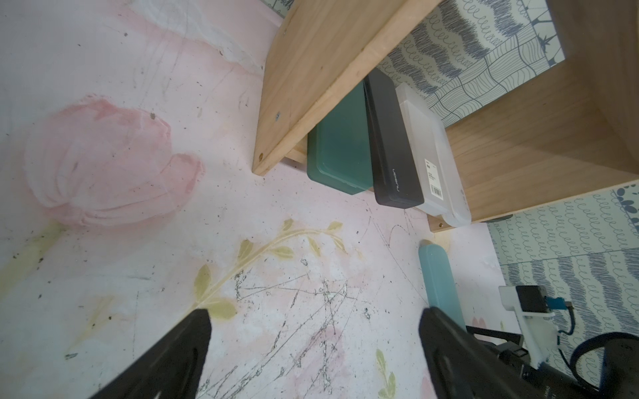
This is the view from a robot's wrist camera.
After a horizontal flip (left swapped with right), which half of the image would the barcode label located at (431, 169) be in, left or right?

left

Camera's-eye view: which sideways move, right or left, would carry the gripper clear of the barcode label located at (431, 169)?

left

